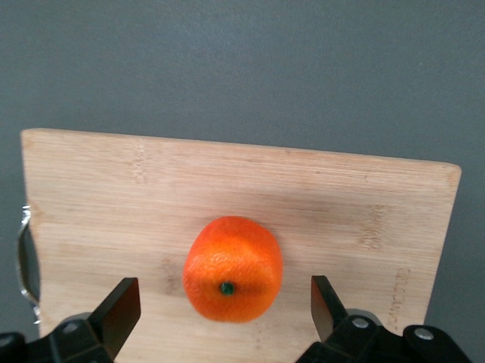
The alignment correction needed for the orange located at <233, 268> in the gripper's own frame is 0.3 cm right and 1.0 cm up.
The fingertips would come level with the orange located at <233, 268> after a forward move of 1.4 cm.
